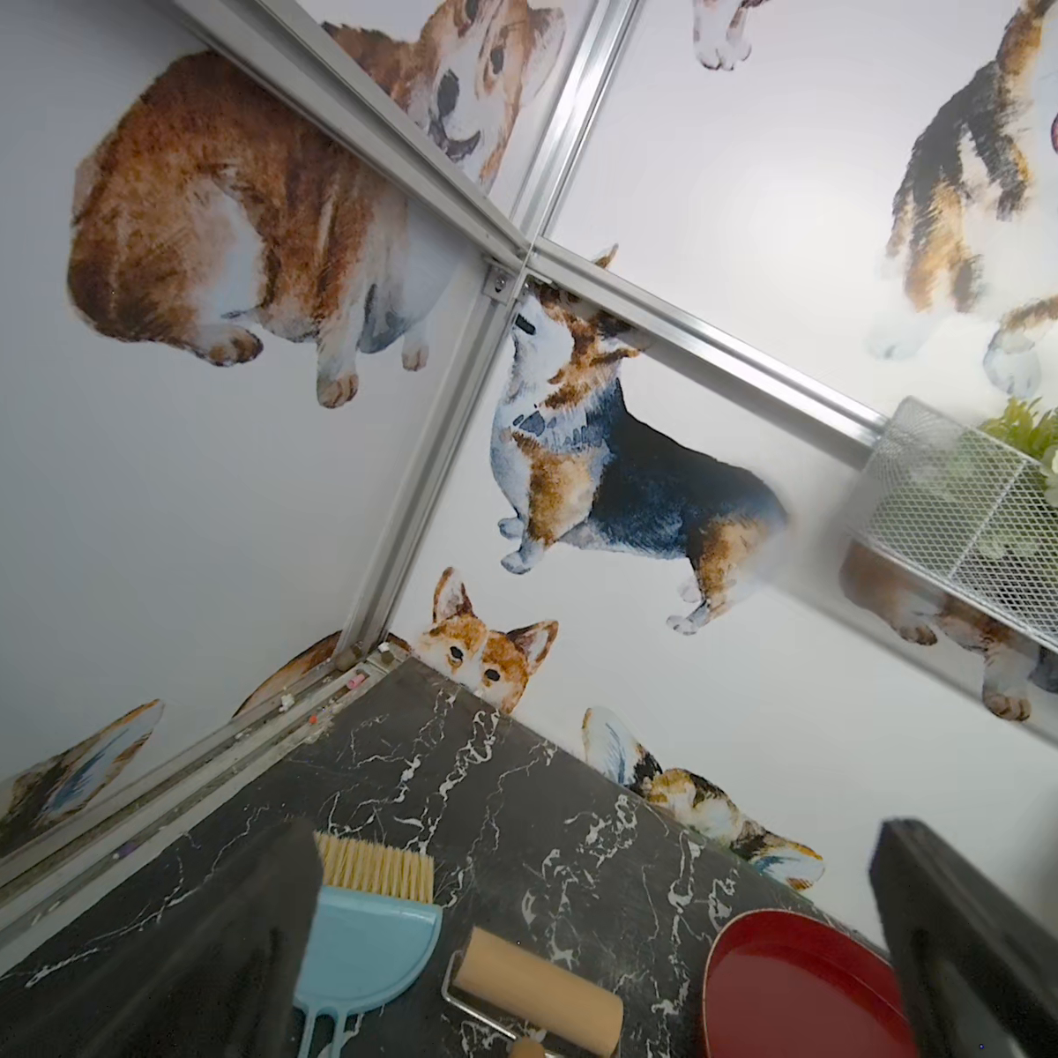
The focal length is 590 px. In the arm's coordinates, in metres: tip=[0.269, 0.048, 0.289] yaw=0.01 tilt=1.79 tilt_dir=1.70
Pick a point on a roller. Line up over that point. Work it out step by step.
Roller: at (498, 975)
Going straight down, the gripper lands: below the picture
Gap right in the picture: about 0.059 m
Gap up in the picture: about 0.207 m
Picture right, in the arm's axes = (cos(yaw), sin(yaw)) = (cos(0.01), sin(0.01)) = (1.000, 0.010)
Picture up, in the arm's axes = (-sin(yaw), cos(yaw)) = (-0.010, 1.000)
Move = gap right * picture right + gap up * picture up = 0.059 * (1.000, 0.010) + 0.207 * (-0.010, 1.000) = (0.057, 0.208) m
Goal = tip + move = (0.269, 0.048) + (0.057, 0.208) = (0.326, 0.256) m
Distance to move = sqrt(0.057^2 + 0.208^2) = 0.216 m
Already lined up (within 0.02 m)? 0.216 >= 0.02, so no
